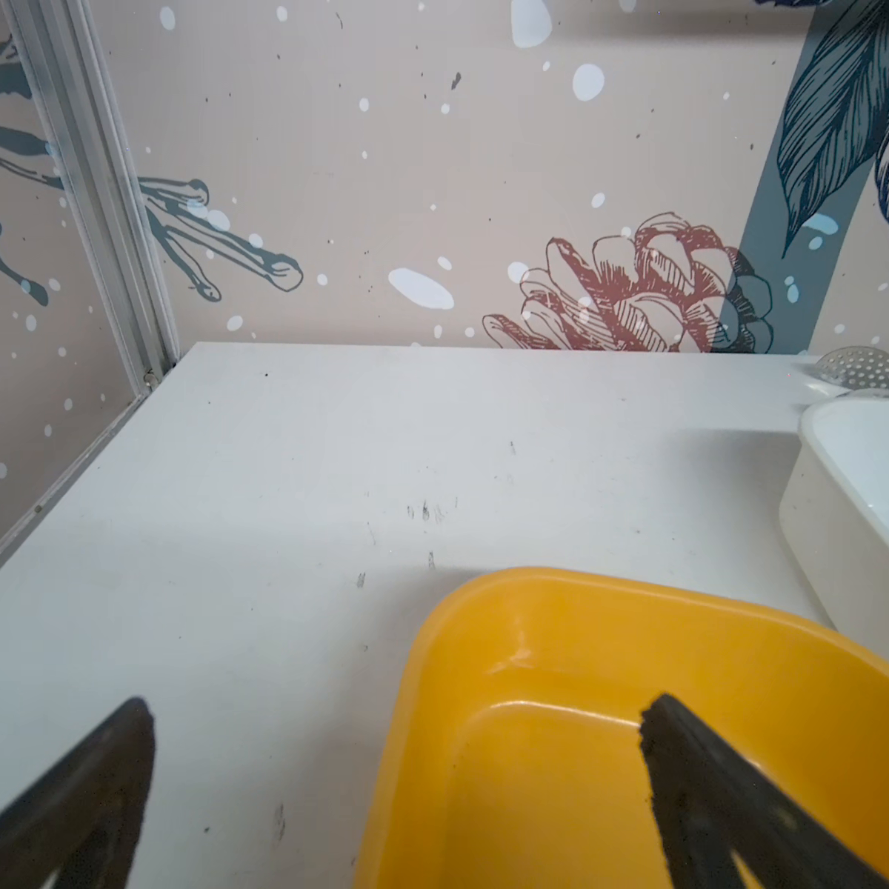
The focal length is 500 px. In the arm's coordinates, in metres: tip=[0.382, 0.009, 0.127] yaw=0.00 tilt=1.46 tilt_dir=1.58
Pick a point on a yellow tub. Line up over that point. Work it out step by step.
Yellow tub: pixel (534, 653)
Going straight down, the gripper lands at: (395, 833)
Gap right in the image ≈ 0.056 m
Gap up in the image ≈ 0.073 m
Image right, in the arm's axes = (cos(yaw), sin(yaw)) = (cos(0.00), sin(0.00)) = (1.000, 0.000)
Image up, in the arm's axes = (-sin(yaw), cos(yaw)) = (0.000, 1.000)
Move = gap right × image right + gap up × image up = 0.056 × (1.000, 0.000) + 0.073 × (0.000, 1.000) = (0.056, 0.073) m
Goal = tip + move = (0.382, 0.009) + (0.056, 0.073) = (0.438, 0.082) m
Length of the move = √(0.056² + 0.073²) = 0.092 m
Already lined up (within 0.02 m)? 0.092 ≥ 0.02, so no
